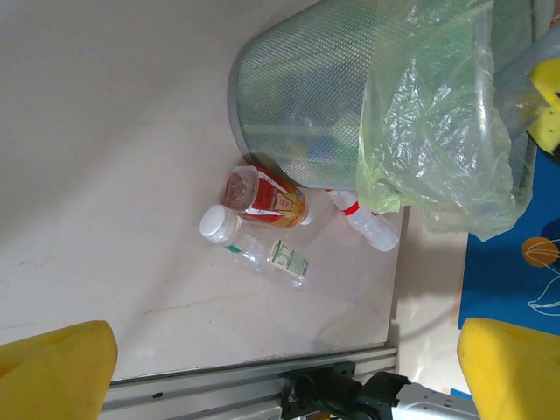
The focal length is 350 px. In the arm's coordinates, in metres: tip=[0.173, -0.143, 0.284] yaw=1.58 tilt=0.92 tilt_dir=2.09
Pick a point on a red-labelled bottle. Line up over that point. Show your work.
Red-labelled bottle: pixel (267, 197)
Going straight down, the gripper lands at: (30, 246)
Offset right in the image ≈ 0.213 m
Offset up in the image ≈ 0.036 m
Image right, in the arm's axes = (cos(yaw), sin(yaw)) = (cos(1.58), sin(1.58)) = (-0.009, 1.000)
Image up, in the arm's axes = (-sin(yaw), cos(yaw)) = (-1.000, -0.009)
Move = offset right × image right + offset up × image up = 0.213 × (-0.009, 1.000) + 0.036 × (-1.000, -0.009) = (-0.038, 0.213) m
New position = tip + move = (0.173, -0.143) + (-0.038, 0.213) = (0.135, 0.070) m
Length of the move = √((-0.038)² + 0.213²) = 0.216 m
Lined up before moving (within 0.02 m)? 0.216 ≥ 0.02, so no
